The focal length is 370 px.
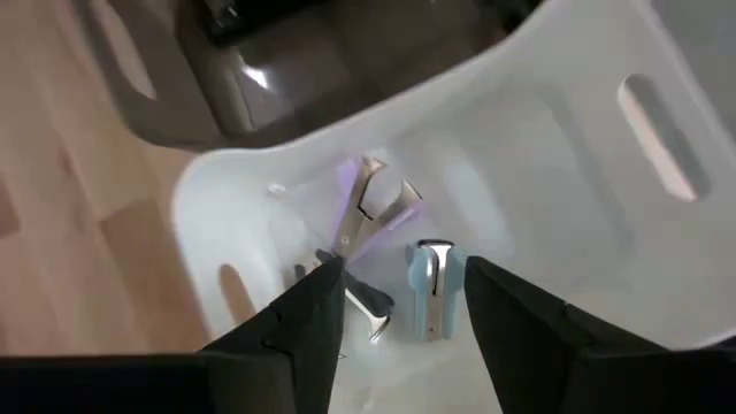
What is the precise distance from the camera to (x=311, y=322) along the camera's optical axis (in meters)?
0.067

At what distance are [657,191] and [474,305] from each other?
12.9cm

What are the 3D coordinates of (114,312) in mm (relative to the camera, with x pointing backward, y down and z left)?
(-221, 63, 156)

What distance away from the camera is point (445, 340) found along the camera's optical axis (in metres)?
0.200

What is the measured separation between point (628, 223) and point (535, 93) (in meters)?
0.085

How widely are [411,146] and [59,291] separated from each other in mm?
230

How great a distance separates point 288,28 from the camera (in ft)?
0.754

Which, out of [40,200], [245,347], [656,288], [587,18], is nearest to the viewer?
[245,347]

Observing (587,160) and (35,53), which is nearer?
(587,160)

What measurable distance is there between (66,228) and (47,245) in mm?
15

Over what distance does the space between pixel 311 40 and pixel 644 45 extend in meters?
0.172

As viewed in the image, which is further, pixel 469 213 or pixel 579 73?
pixel 469 213

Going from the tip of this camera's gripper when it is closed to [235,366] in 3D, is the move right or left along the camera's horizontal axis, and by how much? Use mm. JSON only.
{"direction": "left", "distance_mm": 25}

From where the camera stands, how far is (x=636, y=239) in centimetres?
19.3

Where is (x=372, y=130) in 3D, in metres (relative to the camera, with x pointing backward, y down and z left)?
(-0.185, -0.038, 0.001)

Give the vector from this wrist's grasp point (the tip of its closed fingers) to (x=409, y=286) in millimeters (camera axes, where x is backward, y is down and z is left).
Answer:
(-94, 25, -9)

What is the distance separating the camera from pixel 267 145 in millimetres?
224

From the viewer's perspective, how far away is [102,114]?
9.19 inches

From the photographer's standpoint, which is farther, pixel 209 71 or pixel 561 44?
pixel 209 71

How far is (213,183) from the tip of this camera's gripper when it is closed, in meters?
0.093

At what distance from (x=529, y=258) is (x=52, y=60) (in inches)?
12.67

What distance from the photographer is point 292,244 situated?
0.211 m

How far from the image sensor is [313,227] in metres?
0.212

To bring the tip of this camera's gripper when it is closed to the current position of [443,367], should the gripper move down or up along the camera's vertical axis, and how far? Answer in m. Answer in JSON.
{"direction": "down", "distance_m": 0.067}

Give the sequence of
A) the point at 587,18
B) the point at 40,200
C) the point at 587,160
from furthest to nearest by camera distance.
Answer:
the point at 40,200 > the point at 587,160 > the point at 587,18

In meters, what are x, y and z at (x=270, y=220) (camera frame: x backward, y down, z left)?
(-0.212, 0.007, 0.059)

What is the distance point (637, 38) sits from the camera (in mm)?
145
